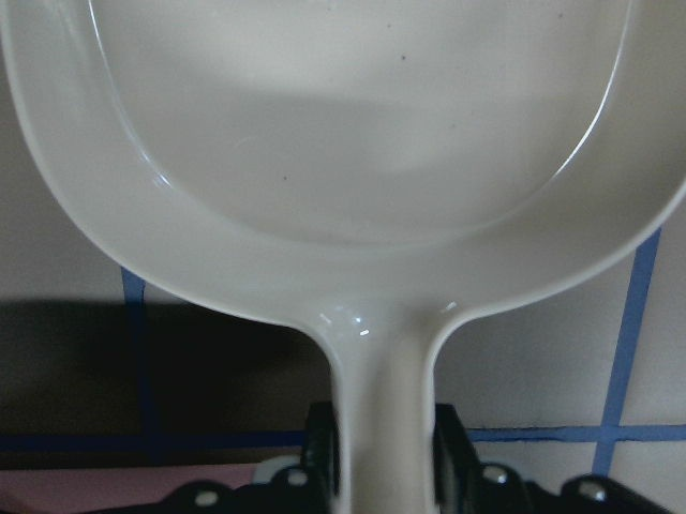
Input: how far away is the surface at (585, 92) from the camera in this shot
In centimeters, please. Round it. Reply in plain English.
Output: The surface at (585, 92) sits 19 centimeters from the camera.
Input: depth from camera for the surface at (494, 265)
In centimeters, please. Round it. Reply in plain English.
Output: From where the picture was taken, the surface at (494, 265) is about 18 centimeters away.
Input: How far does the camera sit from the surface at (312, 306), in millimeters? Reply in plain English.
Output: From the viewpoint of this photo, the surface at (312, 306) is 160 millimeters away.
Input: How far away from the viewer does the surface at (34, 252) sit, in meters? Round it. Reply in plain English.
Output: Seen from the camera, the surface at (34, 252) lies at a depth of 0.22 meters.
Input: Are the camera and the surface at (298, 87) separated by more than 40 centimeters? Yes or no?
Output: no
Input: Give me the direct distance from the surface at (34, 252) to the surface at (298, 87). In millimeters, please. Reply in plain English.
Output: The vector from the surface at (34, 252) to the surface at (298, 87) has a length of 142 millimeters.
